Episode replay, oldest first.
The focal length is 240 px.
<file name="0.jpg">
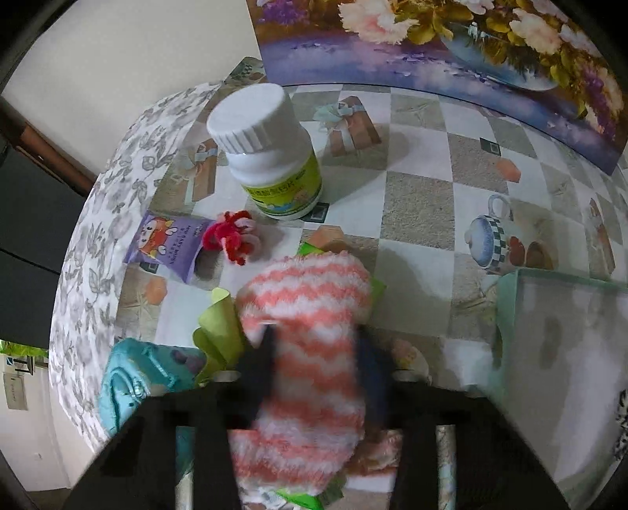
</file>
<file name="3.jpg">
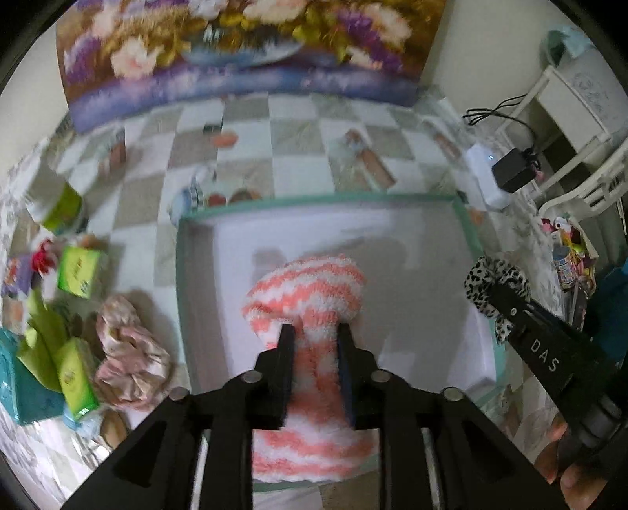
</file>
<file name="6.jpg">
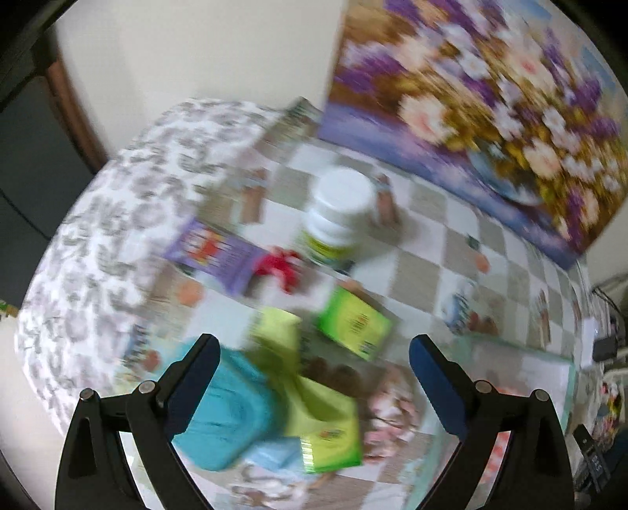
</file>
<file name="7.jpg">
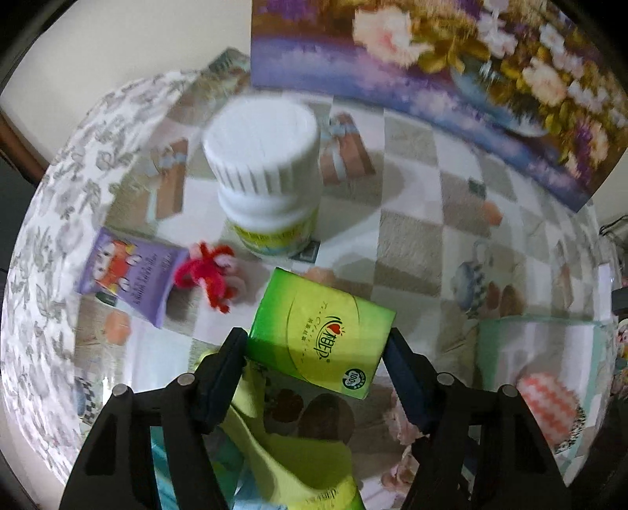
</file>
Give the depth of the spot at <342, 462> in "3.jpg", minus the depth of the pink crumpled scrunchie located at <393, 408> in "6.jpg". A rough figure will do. -0.10 m
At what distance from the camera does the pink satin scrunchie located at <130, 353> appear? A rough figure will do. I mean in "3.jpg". 0.14 m
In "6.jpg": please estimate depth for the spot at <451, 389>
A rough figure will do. 0.07 m
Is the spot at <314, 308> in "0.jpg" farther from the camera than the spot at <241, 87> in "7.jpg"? no
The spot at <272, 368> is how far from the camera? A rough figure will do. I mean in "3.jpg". 0.08 m
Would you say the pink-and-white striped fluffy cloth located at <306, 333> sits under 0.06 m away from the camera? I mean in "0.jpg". no
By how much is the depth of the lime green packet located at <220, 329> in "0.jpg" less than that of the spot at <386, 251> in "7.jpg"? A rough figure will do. 0.05 m
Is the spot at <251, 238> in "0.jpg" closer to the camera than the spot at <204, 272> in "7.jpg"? no
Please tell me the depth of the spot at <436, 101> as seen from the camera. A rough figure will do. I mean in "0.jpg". 0.21 m
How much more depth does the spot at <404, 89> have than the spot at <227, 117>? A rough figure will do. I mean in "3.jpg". 0.04 m
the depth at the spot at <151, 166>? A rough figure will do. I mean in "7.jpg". 0.18 m
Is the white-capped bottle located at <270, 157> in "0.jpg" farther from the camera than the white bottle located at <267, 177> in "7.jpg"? yes
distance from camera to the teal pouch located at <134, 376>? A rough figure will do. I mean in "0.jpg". 0.09 m
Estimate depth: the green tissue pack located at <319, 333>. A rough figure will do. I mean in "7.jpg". 0.11 m
